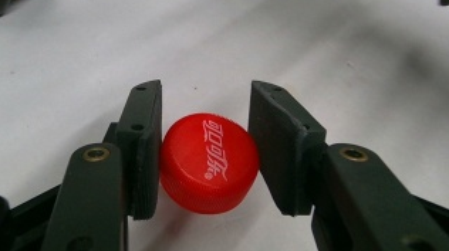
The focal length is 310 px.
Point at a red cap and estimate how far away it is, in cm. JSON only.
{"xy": [208, 163], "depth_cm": 8.6}
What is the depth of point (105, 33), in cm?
14.5
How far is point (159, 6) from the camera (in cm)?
16.2
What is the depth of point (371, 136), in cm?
15.4
